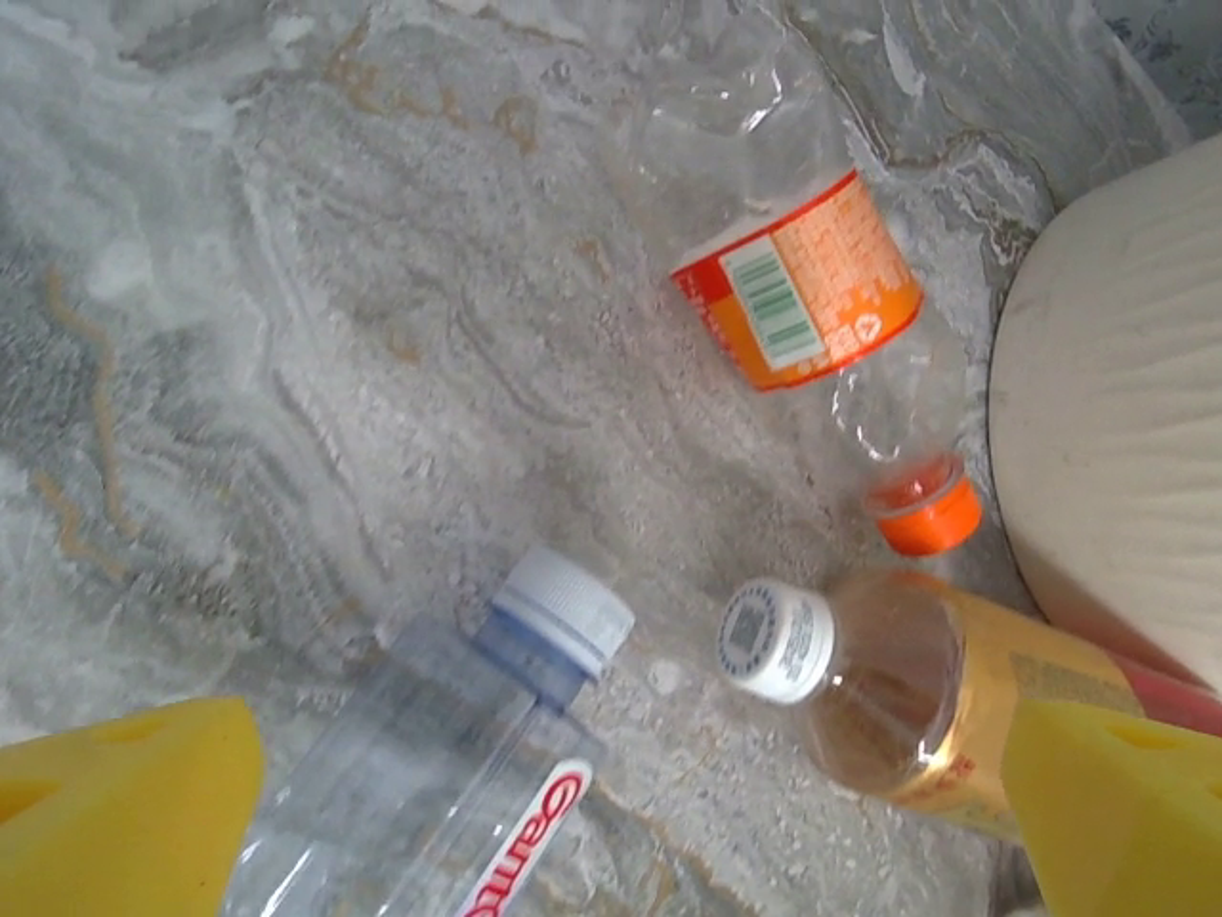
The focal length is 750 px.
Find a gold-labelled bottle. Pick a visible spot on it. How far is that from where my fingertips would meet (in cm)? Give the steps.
Where the fingertips would meet: at (630, 741), depth ≈ 9.3 cm
Gold-labelled bottle: at (902, 669), depth ≈ 20.0 cm
Ahead = object depth − fingertip depth = 20.0 − 9.3 = 10.7 cm
Right of the fingertips ≈ 7.4 cm
Down from the fingertips ≈ 2.1 cm
Distance = √(ahead² + right² + down²) = √(10.7² + 7.4² + 2.1²) = 13.2 cm
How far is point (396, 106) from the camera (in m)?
0.199
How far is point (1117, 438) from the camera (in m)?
0.229
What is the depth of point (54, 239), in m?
0.167
